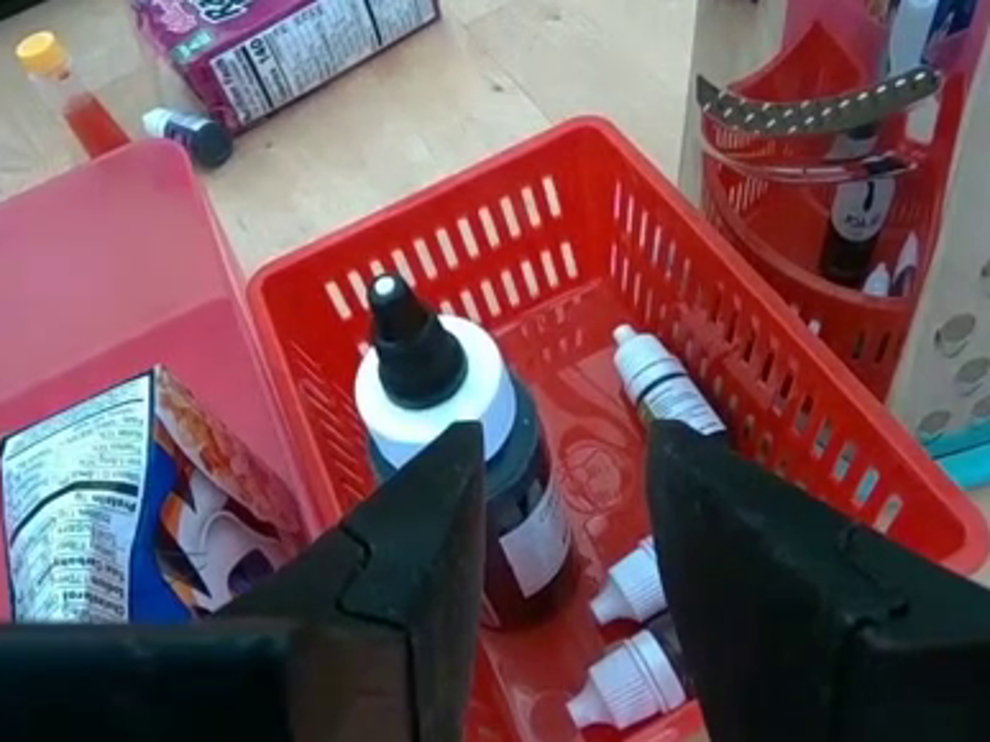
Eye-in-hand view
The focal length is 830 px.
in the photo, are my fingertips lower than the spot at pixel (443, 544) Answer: No.
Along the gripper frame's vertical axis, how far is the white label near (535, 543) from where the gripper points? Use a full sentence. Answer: The TCP, moving up or down in gripper coordinates to center on the white label near (535, 543), needs to go 2.0 inches down.
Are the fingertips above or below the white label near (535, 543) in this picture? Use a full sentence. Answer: In the picture, the fingertips are above the white label near (535, 543).
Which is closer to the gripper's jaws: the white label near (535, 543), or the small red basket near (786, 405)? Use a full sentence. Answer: Of the white label near (535, 543) and the small red basket near (786, 405), the fingers are closer to the white label.
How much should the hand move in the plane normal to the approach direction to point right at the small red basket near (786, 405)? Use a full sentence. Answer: The alignment correction needed for the small red basket near (786, 405) in gripper coordinates is 2.3 inches right and 1.2 inches down.
